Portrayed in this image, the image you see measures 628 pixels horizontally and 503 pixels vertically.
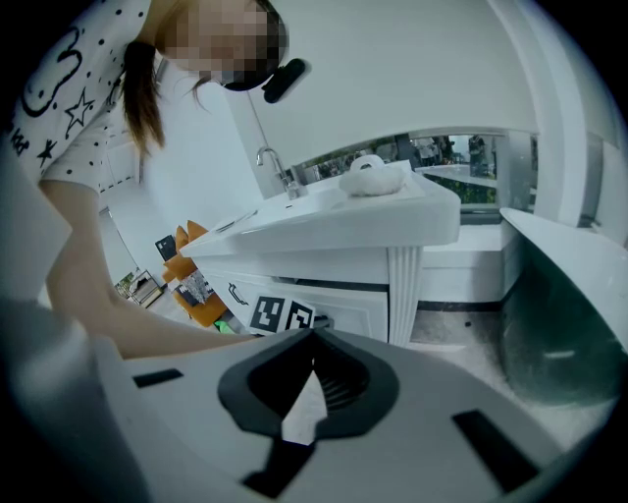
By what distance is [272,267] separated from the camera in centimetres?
34.7

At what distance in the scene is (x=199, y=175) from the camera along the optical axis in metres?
0.99

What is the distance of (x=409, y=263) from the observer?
190 millimetres

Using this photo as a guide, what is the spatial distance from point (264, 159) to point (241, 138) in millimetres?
192

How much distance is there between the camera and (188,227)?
3.394ft

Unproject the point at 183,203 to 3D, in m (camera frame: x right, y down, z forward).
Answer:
(-1.628, -0.600, 1.407)

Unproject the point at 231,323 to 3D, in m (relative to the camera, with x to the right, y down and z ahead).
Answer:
(-0.767, 0.643, 1.160)

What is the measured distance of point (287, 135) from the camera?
724 millimetres

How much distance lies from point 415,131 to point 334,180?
456 millimetres

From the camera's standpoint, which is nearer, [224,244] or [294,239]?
[294,239]

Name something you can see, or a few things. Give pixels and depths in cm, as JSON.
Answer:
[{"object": "sink", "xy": [374, 210], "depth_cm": 14.2}]

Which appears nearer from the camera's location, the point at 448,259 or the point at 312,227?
the point at 312,227

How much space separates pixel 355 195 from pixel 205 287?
1176mm

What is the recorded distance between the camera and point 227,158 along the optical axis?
78.2cm

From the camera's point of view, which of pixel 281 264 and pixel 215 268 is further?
pixel 215 268

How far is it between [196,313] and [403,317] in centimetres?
130.8

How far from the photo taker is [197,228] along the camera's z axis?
1072 mm

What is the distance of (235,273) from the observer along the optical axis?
1.581ft
